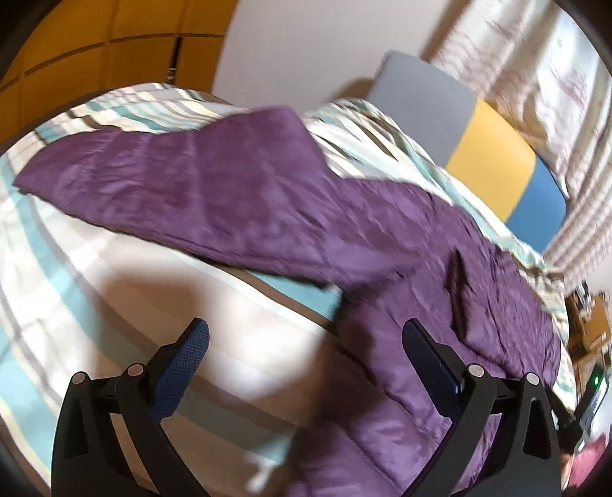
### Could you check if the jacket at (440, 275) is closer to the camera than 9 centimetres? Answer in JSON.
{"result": false}

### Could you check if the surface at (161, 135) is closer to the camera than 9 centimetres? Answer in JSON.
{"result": false}

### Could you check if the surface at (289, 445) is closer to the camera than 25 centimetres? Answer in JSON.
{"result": true}

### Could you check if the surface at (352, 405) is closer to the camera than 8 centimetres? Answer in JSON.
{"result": false}

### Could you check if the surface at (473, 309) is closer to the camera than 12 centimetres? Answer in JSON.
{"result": false}

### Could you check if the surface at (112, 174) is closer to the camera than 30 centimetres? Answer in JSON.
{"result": true}

